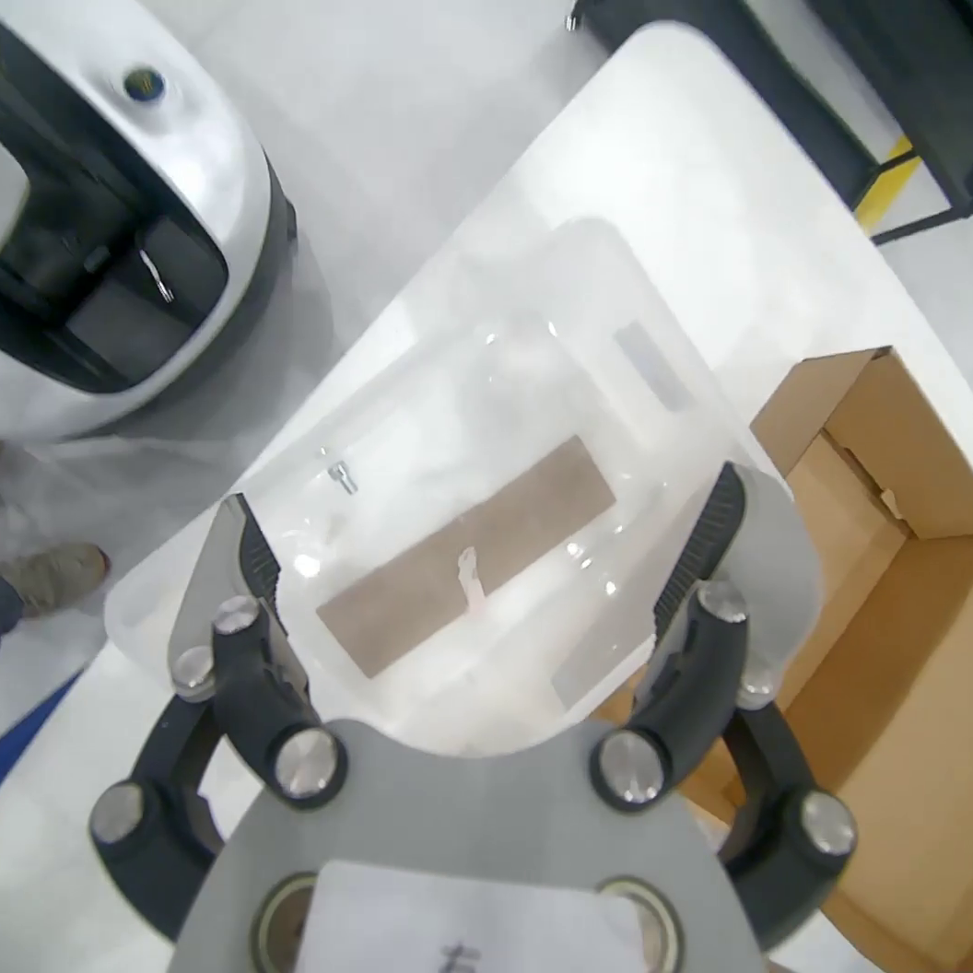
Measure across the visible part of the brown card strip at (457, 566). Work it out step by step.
Physical size ≈ 21.7 cm
Edge pixels: (342, 645), (598, 470)
Size in pixels = √((598 - 342)² + (645 - 470)²) = 310 px
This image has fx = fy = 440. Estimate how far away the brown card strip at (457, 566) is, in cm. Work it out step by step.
Depth = focal length × physical size / size in pixels = 440 × 21.7 / 310 = 30.8 cm
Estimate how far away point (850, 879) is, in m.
0.299
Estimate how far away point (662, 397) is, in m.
0.273
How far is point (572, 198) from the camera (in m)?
0.297
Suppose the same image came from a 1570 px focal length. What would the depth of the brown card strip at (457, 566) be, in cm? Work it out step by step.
Depth = focal length × physical size / size in pixels = 1570 × 21.7 / 310 = 109.9 cm
